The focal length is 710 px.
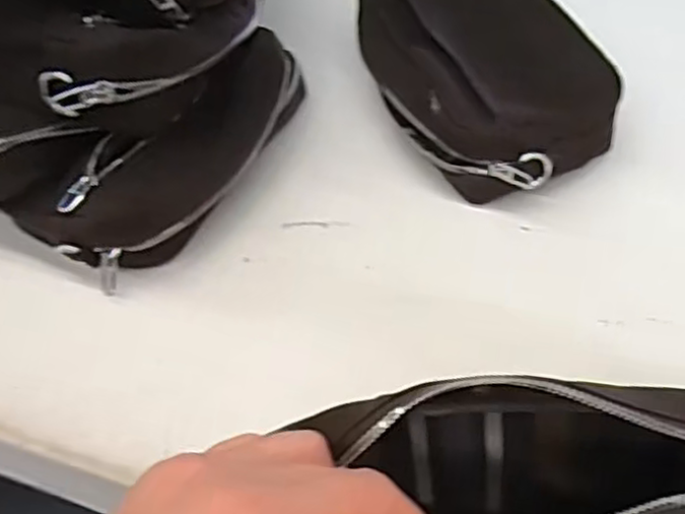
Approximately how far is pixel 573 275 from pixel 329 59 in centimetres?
25.9

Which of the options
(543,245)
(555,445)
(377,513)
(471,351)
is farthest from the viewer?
(543,245)

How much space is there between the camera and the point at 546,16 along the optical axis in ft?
1.556

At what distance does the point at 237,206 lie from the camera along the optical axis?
0.473 metres

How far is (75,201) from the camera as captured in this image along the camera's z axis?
426mm

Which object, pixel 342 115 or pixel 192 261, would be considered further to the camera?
pixel 342 115

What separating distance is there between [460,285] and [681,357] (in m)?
0.132

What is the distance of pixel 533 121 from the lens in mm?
430

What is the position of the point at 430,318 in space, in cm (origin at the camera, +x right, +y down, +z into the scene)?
(5.0, 3.5, 39.5)

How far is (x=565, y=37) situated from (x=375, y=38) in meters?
0.126

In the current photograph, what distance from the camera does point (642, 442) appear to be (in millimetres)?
247

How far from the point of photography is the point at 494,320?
390mm

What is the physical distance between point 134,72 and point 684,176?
1.114ft

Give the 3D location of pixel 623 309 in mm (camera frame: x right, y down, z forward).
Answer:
(164, 29, 394)

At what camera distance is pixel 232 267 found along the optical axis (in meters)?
0.448

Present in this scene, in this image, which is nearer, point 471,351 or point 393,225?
point 471,351

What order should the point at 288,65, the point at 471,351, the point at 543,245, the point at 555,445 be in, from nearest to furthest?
the point at 555,445, the point at 471,351, the point at 543,245, the point at 288,65

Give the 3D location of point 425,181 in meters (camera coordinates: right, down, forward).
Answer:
(0.056, -0.048, 0.475)

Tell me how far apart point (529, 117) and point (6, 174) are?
0.299 metres

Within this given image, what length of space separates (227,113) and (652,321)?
291 millimetres

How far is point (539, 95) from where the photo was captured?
0.437 m

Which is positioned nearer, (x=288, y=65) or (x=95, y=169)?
(x=95, y=169)

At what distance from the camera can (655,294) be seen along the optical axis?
0.401 m
